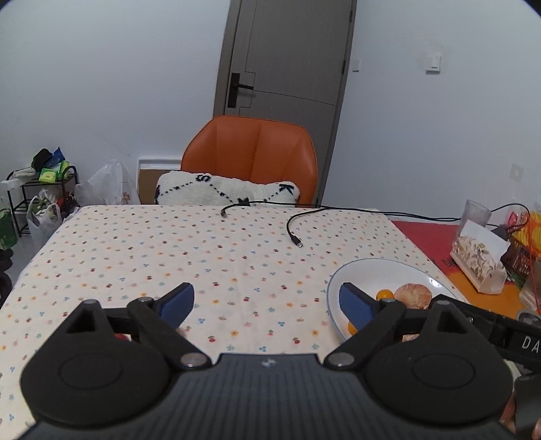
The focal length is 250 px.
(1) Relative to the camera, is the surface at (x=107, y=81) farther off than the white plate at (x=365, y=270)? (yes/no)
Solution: yes
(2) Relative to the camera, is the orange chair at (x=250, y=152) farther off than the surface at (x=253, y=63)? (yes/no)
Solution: no
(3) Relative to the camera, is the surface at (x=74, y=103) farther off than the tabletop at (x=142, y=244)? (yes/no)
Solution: yes
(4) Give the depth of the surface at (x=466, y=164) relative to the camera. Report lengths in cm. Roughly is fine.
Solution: Roughly 73cm.
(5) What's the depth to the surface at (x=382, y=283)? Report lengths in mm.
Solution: 321mm or so.
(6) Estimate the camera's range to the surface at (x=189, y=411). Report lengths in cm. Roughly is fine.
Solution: It's about 4cm away.
